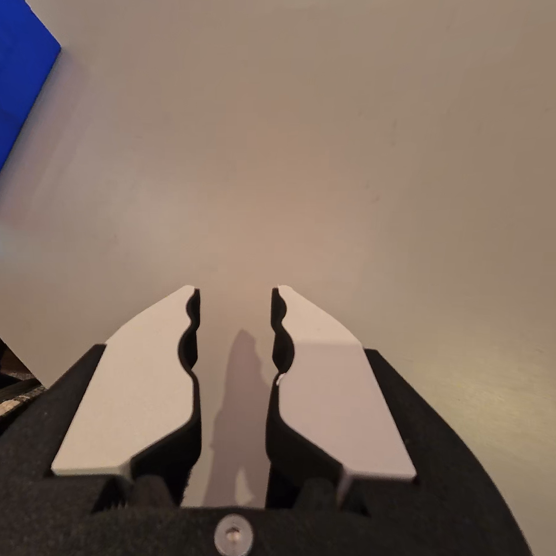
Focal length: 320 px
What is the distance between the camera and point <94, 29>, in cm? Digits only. 46.8
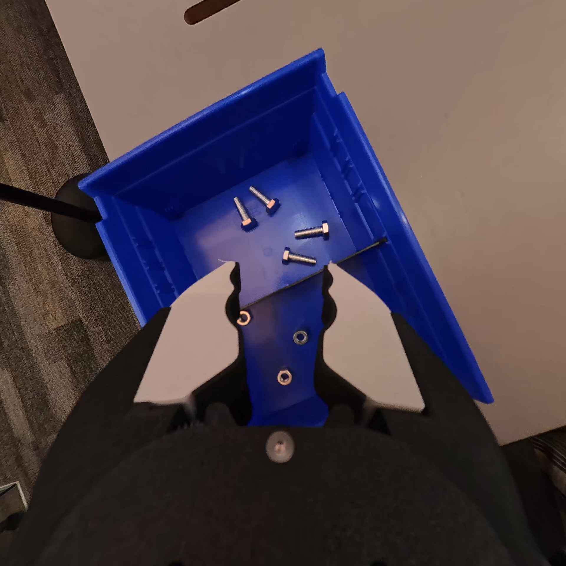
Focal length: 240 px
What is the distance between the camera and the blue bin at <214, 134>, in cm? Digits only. 19.8
